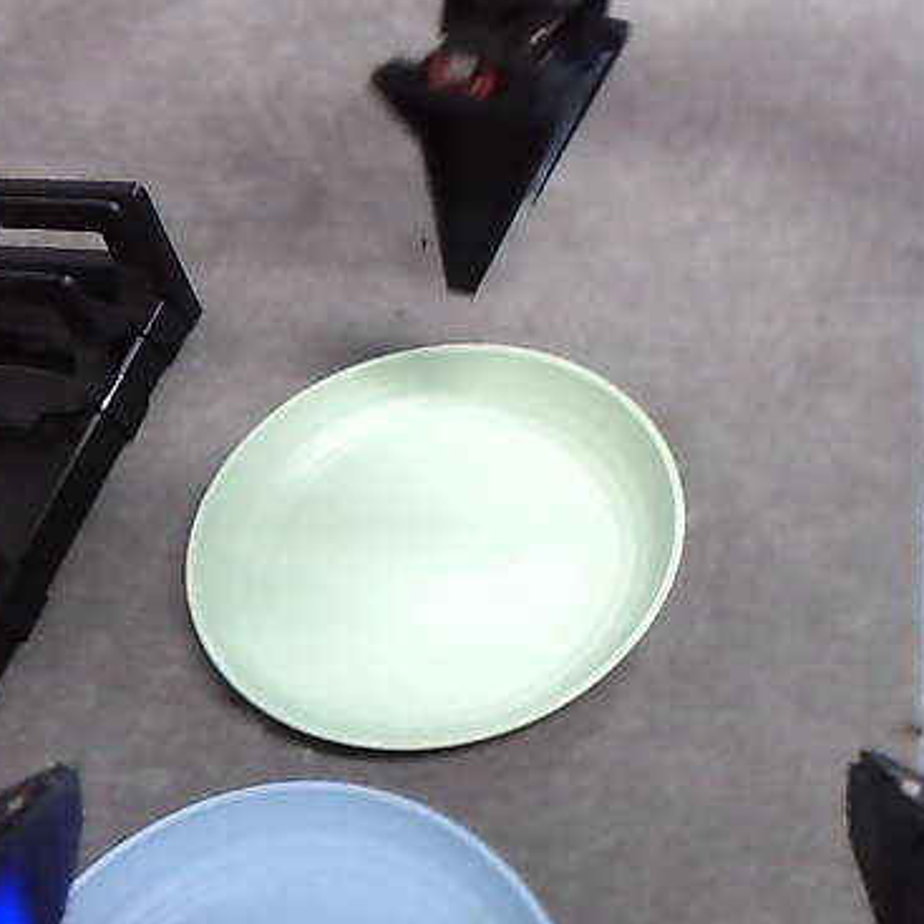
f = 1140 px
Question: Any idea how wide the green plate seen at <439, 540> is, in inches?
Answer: Around 7.9in, I'd say.

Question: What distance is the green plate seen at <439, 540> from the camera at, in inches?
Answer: I'd estimate 18.8in.

